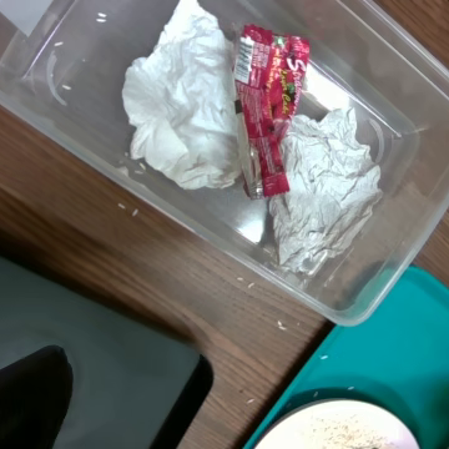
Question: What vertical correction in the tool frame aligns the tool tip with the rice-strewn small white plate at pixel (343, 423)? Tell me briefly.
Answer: It's 0.27m down in the gripper's frame.

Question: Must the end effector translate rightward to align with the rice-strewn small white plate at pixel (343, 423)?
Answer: Yes.

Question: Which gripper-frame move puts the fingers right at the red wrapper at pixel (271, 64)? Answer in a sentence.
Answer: Expressed in the hand's own frame, the displacement to the red wrapper is 0.00m to the right, 0.05m up and 0.28m forward.

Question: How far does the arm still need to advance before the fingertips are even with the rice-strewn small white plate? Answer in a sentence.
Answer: The fingertips would draw even with the rice-strewn small white plate after a forward move of 0.20m.

